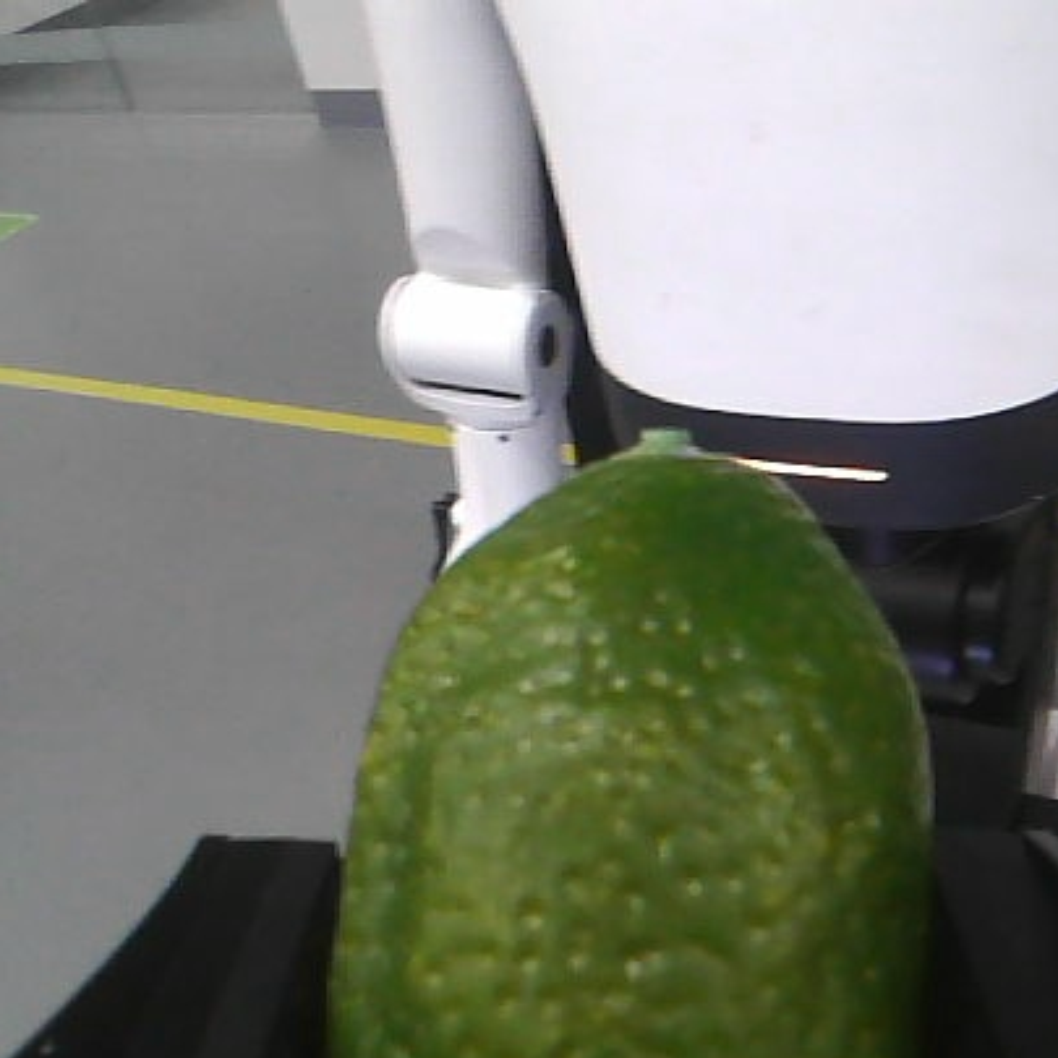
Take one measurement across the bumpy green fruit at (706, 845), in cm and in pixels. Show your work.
Actual size ≈ 4.9 cm
Edge pixels: (351, 845), (926, 845)
Size in pixels = 926 - 351 = 575 px
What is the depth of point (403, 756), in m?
0.109
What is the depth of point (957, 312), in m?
0.523
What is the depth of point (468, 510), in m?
0.832
